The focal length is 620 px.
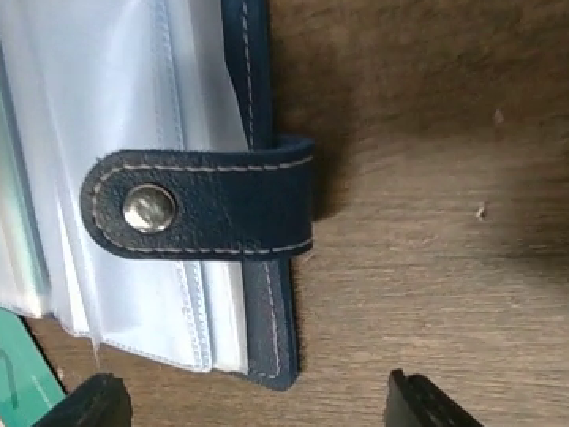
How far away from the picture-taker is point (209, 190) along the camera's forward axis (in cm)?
11.3

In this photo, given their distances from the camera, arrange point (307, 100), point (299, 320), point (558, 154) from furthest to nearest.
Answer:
point (299, 320) → point (307, 100) → point (558, 154)

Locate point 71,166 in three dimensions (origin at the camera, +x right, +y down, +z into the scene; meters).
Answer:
(-0.054, -0.012, 0.152)

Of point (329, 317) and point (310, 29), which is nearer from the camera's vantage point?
point (310, 29)

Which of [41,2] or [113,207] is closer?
[113,207]

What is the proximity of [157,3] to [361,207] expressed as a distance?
5.8 cm

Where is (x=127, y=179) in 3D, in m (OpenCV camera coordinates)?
(-0.029, -0.006, 0.111)

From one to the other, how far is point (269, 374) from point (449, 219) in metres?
0.060

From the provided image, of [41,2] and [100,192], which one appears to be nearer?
[100,192]

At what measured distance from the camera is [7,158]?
0.165 m

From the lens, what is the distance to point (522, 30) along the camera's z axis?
0.100 meters

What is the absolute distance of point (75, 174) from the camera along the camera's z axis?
152 millimetres

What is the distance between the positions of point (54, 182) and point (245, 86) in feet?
0.214

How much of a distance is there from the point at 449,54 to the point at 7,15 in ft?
0.350

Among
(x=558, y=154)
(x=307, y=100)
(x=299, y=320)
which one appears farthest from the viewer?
(x=299, y=320)

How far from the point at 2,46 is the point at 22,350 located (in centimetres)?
11.5

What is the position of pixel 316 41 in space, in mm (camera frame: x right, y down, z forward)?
(6, -33, 119)

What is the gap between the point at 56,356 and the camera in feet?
0.688

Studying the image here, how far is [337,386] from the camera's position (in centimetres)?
14.8

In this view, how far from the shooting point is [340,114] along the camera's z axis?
0.401 ft

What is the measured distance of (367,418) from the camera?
146 millimetres

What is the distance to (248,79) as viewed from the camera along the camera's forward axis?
0.403ft

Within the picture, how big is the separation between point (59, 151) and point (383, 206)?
0.271 feet
